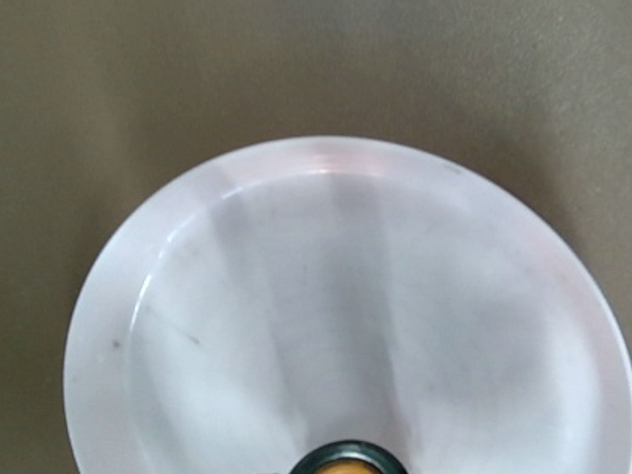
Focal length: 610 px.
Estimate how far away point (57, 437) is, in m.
0.23
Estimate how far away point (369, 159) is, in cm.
17.4
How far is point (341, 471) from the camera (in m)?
0.14
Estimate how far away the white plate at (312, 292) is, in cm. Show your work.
Actual size ≈ 17.8 cm
Opposite edges: (67, 349), (629, 363)
Size in the image = √((629 − 67)² + (363 − 349)²) = 562 px
Distance from the camera = focal length × actual size / size in the image = 610 × 17.8 / 562 = 19.3 cm
